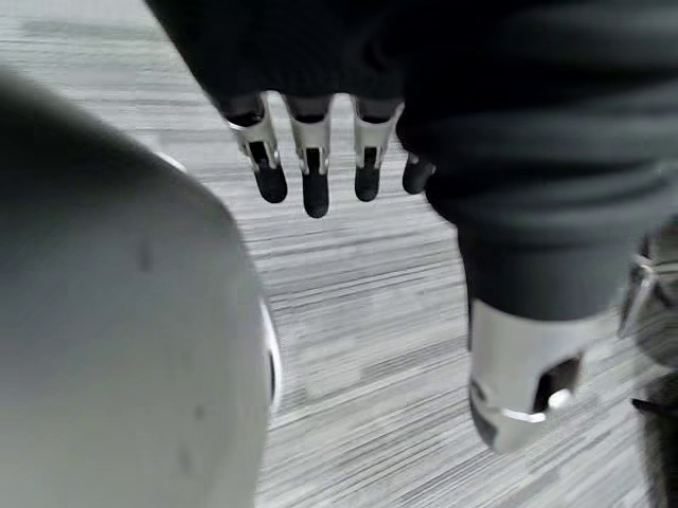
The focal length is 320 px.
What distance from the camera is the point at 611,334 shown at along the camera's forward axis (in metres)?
0.980

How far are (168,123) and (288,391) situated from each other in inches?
20.60

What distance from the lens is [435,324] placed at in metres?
0.729

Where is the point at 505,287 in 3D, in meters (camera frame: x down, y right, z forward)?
(0.005, 0.031, 0.064)

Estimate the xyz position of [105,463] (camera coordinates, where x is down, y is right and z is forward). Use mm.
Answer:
(67, -83, 108)

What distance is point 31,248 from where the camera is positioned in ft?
0.372

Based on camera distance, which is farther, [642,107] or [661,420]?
[661,420]

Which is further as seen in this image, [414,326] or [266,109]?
[414,326]

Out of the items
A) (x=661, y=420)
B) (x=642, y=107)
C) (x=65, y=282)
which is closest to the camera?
(x=642, y=107)

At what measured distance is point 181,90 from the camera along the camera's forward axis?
1.935 feet

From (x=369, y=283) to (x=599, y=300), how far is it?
61.7 centimetres

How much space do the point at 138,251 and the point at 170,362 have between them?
2.21 inches

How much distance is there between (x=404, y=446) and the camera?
0.655 meters

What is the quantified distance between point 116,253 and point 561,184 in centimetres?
16.7

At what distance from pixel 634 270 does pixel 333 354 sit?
40.11 inches

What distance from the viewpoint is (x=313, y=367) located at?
60.1cm

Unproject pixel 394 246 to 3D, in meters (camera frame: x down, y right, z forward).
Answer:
(-0.040, 0.101, 0.718)

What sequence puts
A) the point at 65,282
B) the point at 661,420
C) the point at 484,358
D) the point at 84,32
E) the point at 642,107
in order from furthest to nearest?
the point at 661,420 > the point at 84,32 > the point at 65,282 > the point at 484,358 > the point at 642,107

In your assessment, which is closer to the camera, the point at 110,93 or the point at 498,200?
the point at 498,200

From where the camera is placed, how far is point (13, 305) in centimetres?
10.1

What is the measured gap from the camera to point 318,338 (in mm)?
614

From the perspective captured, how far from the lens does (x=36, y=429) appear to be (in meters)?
0.093

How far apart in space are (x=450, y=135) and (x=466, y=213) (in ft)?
0.046
